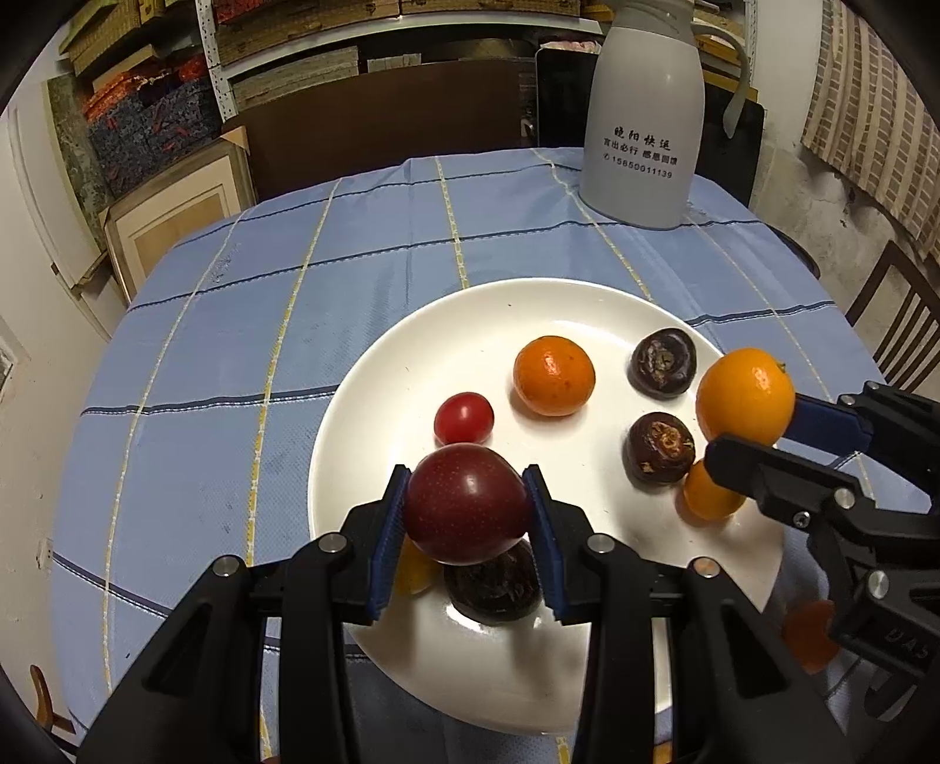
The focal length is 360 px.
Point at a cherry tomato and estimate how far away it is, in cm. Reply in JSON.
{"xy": [463, 418], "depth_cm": 17.7}
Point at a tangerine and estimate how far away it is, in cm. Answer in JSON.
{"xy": [554, 375], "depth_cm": 17.8}
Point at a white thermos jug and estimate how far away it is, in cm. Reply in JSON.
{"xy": [644, 118], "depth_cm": 25.4}
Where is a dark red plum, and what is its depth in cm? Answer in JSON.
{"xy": [467, 509], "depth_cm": 9.0}
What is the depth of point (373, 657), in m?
0.109
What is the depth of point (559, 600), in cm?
6.6
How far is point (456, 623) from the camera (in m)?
0.141
